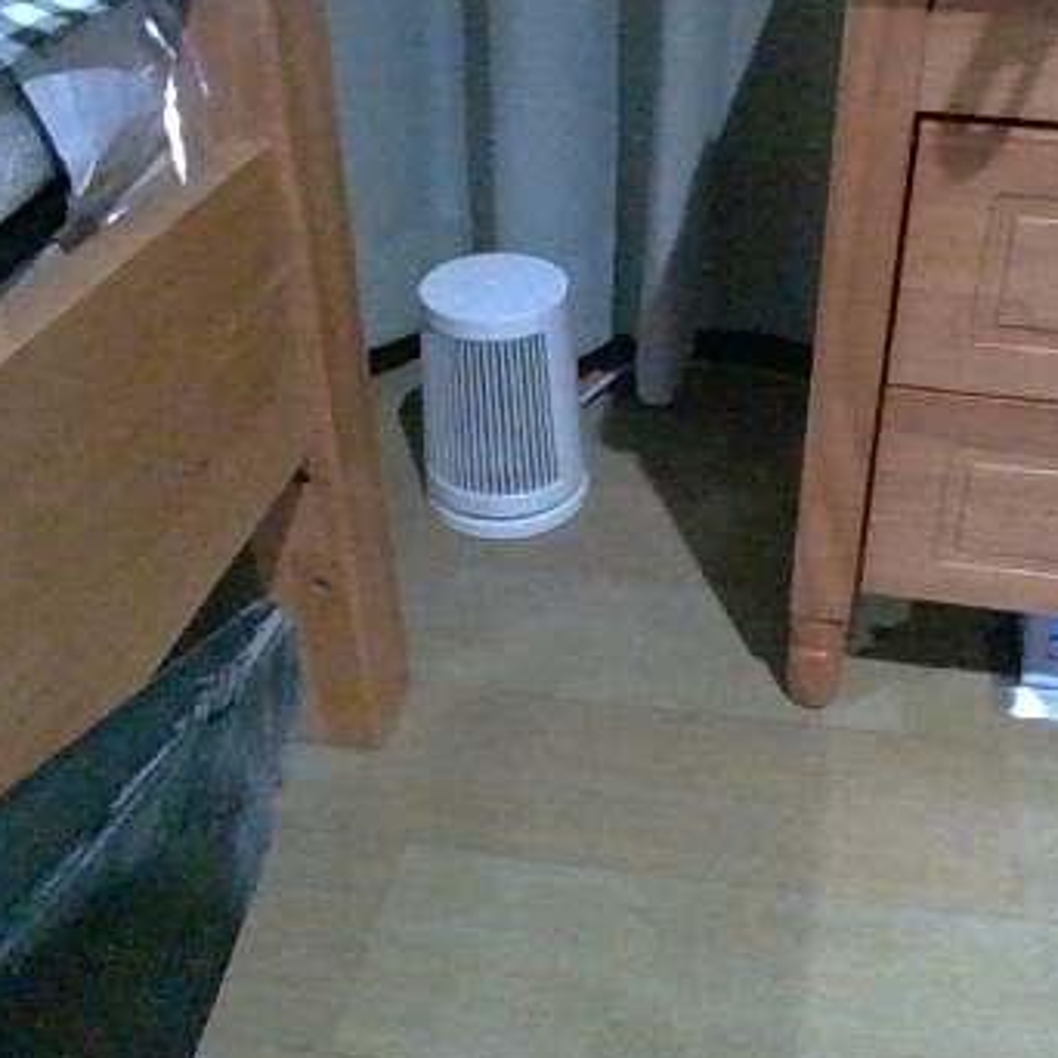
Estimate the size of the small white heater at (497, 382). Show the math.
Actual size ≈ 21.8 cm
Endpoints: (486, 254), (512, 537)
Size in the image = sqrt((512 - 486)^2 + (537 - 254)^2) = 284 px
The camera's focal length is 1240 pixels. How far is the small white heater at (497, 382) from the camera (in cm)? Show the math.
Distance = focal length * actual size / size in the image = 1240 * 21.8 / 284 = 95.2 cm
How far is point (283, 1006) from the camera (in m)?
0.626
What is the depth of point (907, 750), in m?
0.758
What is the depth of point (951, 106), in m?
0.558
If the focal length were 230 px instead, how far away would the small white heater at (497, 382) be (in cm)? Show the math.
Distance = focal length * actual size / size in the image = 230 * 21.8 / 284 = 17.7 cm
